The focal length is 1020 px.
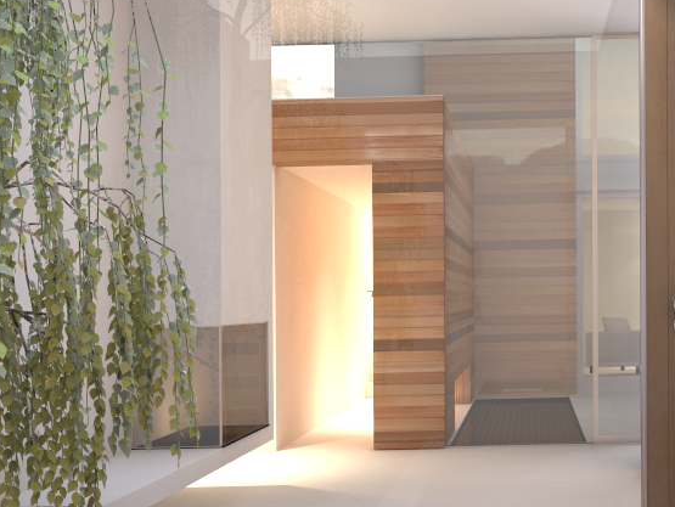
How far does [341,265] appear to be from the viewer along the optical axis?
3.96 metres

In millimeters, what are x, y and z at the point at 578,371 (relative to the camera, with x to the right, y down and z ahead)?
(915, 446, 3773)

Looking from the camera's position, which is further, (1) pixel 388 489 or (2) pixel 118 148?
(2) pixel 118 148

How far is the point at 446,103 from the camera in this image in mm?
3917

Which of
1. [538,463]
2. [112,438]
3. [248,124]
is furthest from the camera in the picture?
[248,124]

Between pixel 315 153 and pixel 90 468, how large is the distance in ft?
7.07

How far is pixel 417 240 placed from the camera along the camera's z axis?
391 centimetres

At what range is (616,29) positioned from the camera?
3806 millimetres

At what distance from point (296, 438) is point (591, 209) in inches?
55.6

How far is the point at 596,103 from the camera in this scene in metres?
3.81

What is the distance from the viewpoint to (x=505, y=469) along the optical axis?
3.81 meters

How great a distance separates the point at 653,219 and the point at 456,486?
4.11ft

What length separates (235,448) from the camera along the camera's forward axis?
400 centimetres

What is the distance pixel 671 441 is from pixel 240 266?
70.4 inches

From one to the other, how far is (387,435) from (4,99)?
2363 millimetres

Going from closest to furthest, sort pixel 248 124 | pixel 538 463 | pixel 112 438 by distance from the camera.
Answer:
1. pixel 112 438
2. pixel 538 463
3. pixel 248 124

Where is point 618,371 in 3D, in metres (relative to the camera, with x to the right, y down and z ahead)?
(1.06, 0.44, 3.74)

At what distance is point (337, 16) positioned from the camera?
4009 millimetres

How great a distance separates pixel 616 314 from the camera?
3.76m

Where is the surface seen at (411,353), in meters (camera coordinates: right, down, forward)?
(0.29, 0.38, 3.90)

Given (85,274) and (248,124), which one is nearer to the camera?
(85,274)

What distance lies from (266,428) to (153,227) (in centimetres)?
89

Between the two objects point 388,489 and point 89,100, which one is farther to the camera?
point 89,100
